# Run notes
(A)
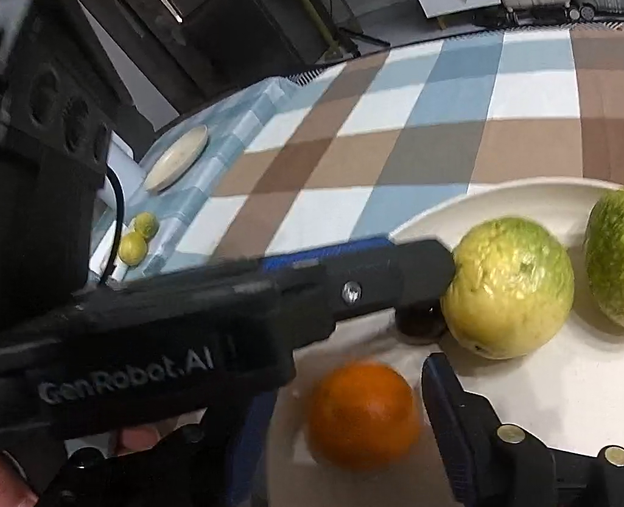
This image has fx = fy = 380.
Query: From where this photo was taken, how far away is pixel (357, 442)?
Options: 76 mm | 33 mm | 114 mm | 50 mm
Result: 114 mm
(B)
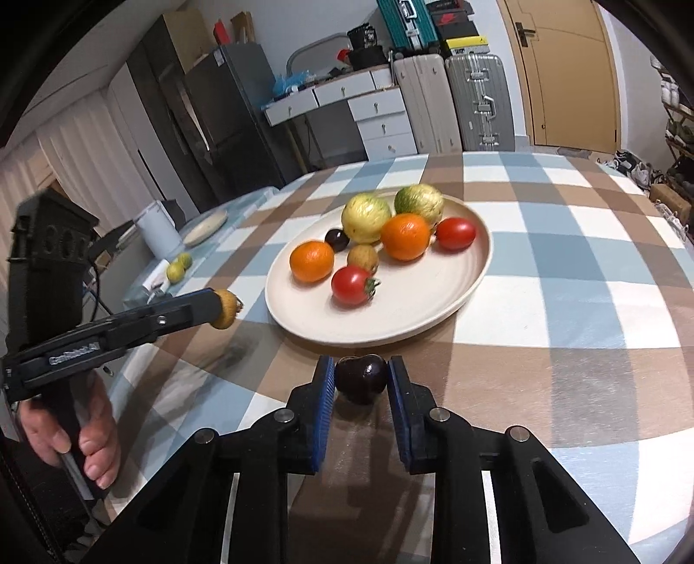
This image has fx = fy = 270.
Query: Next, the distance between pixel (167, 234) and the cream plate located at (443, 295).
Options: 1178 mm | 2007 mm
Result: 1178 mm
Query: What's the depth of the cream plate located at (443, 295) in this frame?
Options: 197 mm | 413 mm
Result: 197 mm
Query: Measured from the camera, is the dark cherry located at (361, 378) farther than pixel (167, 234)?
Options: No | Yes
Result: No
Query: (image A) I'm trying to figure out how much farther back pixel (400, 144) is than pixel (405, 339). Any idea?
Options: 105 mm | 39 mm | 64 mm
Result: 105 mm
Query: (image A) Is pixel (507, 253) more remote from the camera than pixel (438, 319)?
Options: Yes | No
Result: No
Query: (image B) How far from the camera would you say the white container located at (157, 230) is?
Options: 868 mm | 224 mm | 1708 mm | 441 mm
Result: 868 mm
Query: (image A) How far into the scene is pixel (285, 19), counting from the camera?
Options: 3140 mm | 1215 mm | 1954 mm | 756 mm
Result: 1954 mm
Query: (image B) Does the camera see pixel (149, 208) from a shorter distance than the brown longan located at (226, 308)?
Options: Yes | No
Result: No
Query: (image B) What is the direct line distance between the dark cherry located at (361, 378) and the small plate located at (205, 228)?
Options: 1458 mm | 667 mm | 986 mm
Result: 986 mm
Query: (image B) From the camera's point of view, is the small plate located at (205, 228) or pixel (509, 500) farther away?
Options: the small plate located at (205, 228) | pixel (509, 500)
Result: the small plate located at (205, 228)
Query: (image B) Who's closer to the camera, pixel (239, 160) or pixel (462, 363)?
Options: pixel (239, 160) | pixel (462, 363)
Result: pixel (462, 363)
